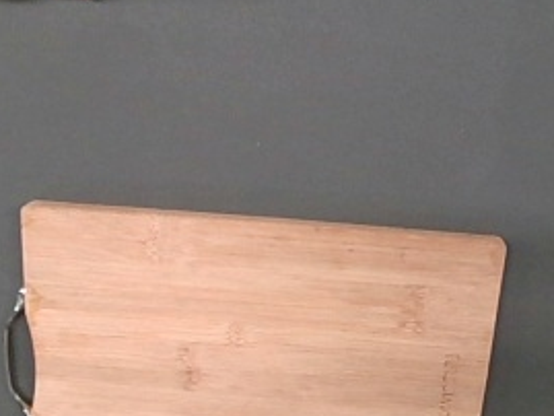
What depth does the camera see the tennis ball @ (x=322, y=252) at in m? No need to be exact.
Not in the image.
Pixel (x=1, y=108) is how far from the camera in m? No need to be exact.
0.55
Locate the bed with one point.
Not in this picture.
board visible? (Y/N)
Y.
